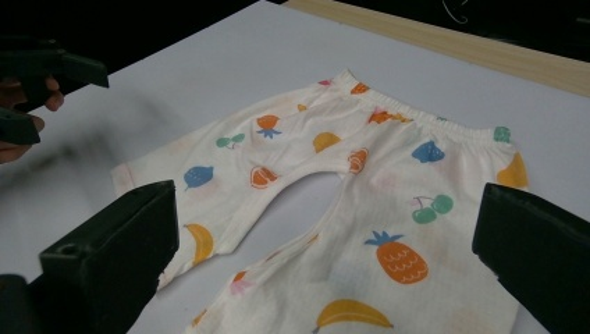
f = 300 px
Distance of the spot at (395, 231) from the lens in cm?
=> Along the camera's viewing axis, the spot at (395, 231) is 21.9 cm out.
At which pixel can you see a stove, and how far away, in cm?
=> This photo doesn't show any stove.
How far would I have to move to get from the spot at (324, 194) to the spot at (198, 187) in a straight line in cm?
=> The estimated distance from the spot at (198, 187) to the spot at (324, 194) is 11.6 cm.
